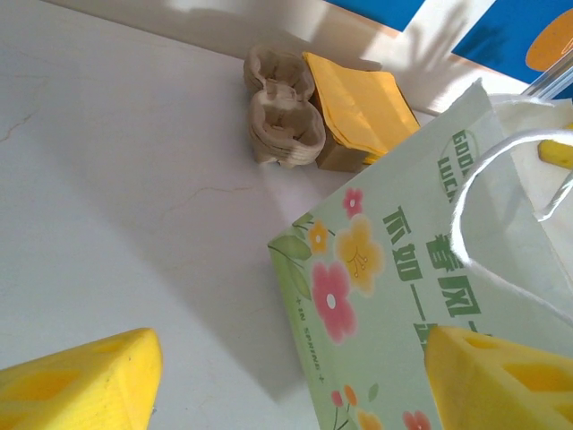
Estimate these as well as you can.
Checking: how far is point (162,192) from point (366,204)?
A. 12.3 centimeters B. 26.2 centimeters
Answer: B.
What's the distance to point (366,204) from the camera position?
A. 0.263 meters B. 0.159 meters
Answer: A.
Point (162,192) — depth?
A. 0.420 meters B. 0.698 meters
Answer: A.
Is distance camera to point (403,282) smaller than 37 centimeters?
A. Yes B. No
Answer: A.
